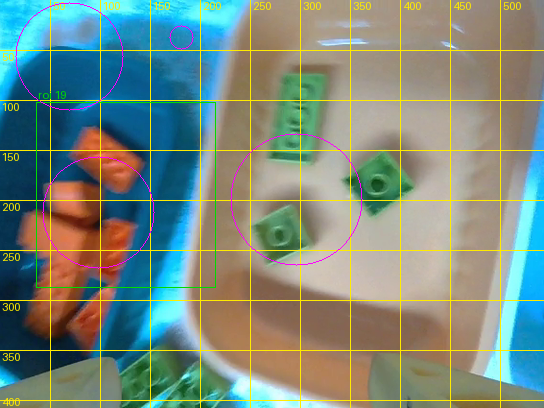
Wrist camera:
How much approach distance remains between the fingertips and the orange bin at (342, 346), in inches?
4.9
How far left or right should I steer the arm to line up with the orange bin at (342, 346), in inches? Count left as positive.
-2.7
